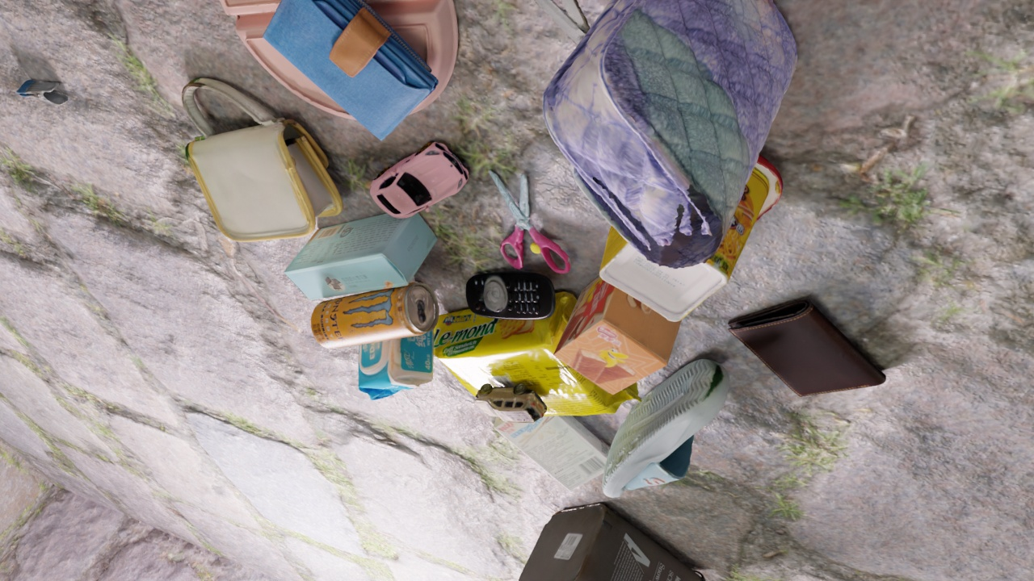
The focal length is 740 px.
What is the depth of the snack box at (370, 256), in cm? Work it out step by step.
Endpoints: (286, 268), (435, 243)
Real span ≈ 17.0 cm
Span in the image = √((435 - 286)² + (268 - 243)²) = 151 px
Depth = focal length × real span / span in the image = 740 × 17.0 / 151 = 83.3 cm
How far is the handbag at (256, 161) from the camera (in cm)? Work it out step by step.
Endpoints: (235, 87), (235, 241)
Real span ≈ 16.4 cm
Span in the image = 241 - 87 = 154 px
Depth = focal length × real span / span in the image = 740 × 16.4 / 154 = 78.8 cm
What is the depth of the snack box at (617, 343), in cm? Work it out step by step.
Endpoints: (571, 314), (665, 366)
Real span ≈ 10.5 cm
Span in the image = √((665 - 571)² + (366 - 314)²) = 107 px
Depth = focal length × real span / span in the image = 740 × 10.5 / 107 = 72.6 cm
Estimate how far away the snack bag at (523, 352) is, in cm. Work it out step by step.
Endpoints: (461, 384), (637, 385)
Real span ≈ 20.8 cm
Span in the image = √((637 - 461)² + (385 - 384)²) = 176 px
Depth = focal length × real span / span in the image = 740 × 20.8 / 176 = 87.5 cm
